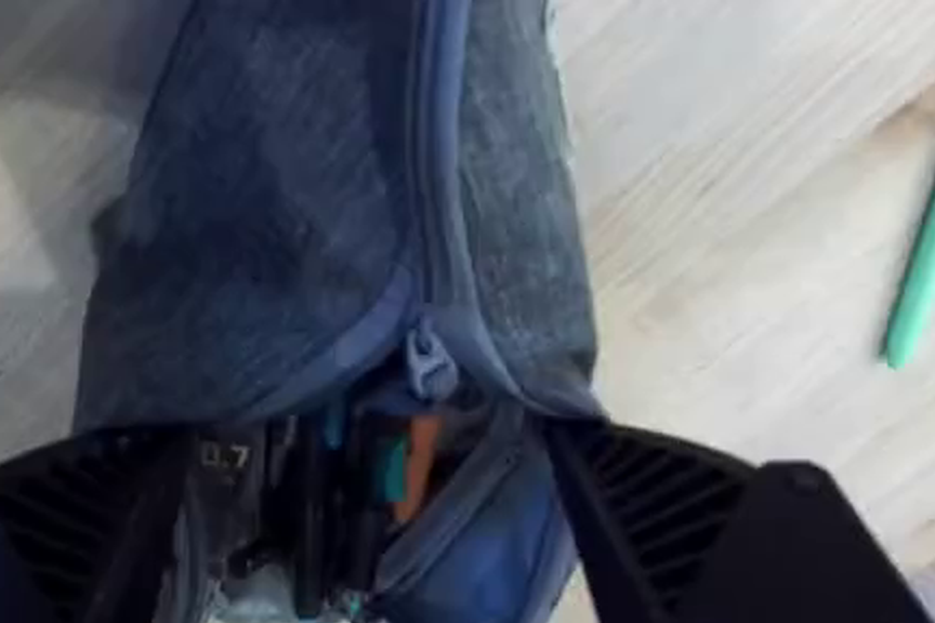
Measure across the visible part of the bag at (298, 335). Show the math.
Real size ≈ 13.4 cm
Edges: (85, 335), (594, 335)
Size in pixels = 594 − 85 = 509 px
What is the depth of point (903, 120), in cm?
26.0
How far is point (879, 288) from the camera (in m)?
0.297
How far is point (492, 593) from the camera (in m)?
0.210
